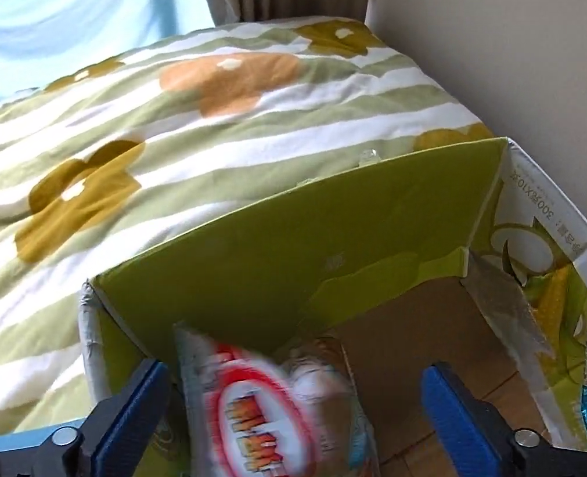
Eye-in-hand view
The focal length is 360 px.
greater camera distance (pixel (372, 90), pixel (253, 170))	Pixel (372, 90).
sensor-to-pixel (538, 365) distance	18.9 cm.
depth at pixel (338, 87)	67.5 cm.
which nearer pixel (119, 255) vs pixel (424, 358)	Pixel (424, 358).
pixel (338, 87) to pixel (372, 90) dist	7.0 cm.
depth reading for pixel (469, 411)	7.6 cm.
